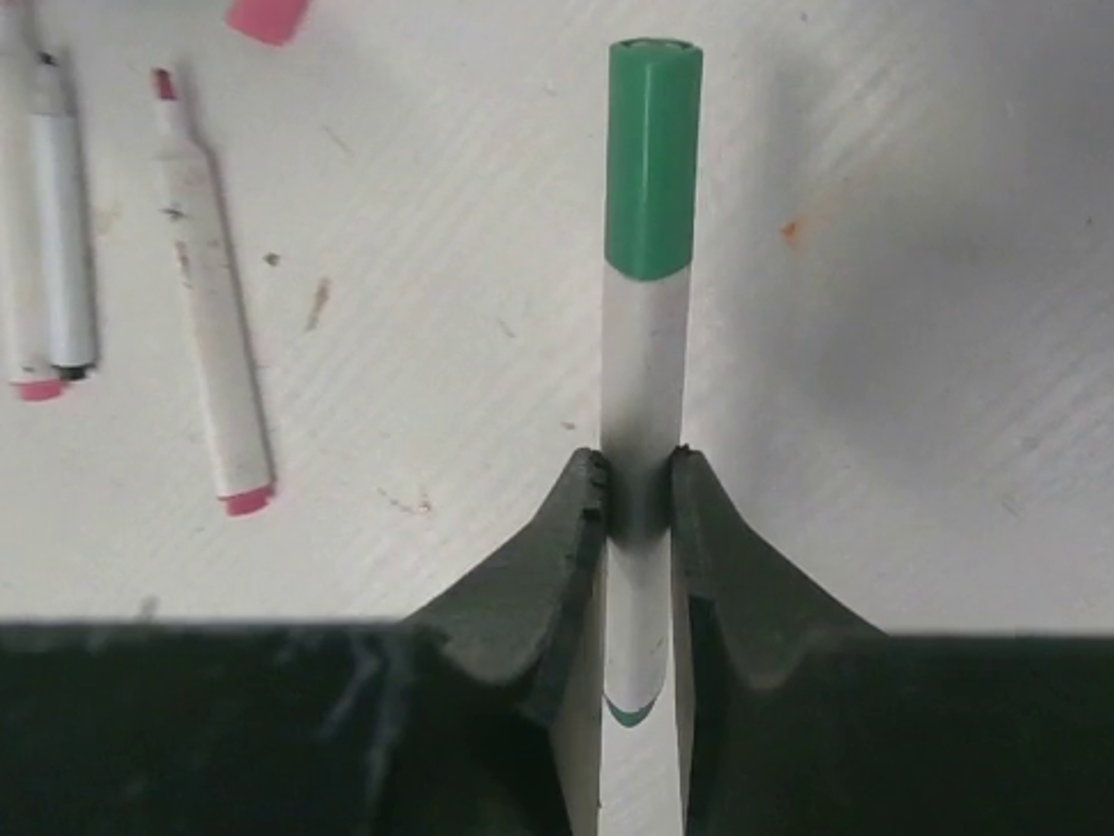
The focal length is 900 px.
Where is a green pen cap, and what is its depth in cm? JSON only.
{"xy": [653, 152], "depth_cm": 11.4}
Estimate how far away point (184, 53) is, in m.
0.214
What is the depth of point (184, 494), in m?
0.251
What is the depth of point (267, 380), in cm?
23.1
